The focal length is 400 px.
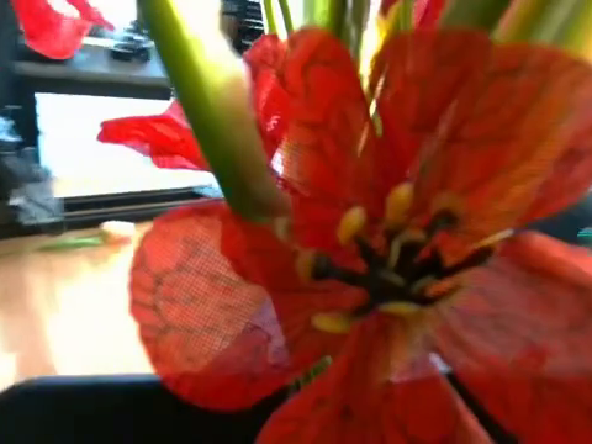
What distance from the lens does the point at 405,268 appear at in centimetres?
7.4

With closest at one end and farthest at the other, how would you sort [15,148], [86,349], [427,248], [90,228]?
[427,248], [86,349], [15,148], [90,228]

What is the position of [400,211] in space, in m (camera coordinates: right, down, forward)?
(0.019, -0.002, 0.074)

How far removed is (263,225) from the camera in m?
0.08

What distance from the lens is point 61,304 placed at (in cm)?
51.0

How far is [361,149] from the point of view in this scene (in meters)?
0.08

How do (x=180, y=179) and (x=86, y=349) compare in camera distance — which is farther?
(x=180, y=179)

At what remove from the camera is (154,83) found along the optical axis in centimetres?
93.9

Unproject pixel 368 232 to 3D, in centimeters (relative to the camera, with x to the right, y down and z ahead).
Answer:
(1.3, 0.2, 7.5)

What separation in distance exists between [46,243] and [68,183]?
0.16 m

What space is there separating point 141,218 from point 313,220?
681 mm

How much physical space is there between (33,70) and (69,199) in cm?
31.4

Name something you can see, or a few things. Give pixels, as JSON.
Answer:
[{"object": "thick green stem", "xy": [204, 104]}]

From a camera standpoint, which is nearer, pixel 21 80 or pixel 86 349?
pixel 86 349

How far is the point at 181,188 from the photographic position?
798 mm

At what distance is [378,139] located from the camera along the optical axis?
0.08 m

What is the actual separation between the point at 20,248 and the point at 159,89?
1.746 ft

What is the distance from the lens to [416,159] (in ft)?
0.24
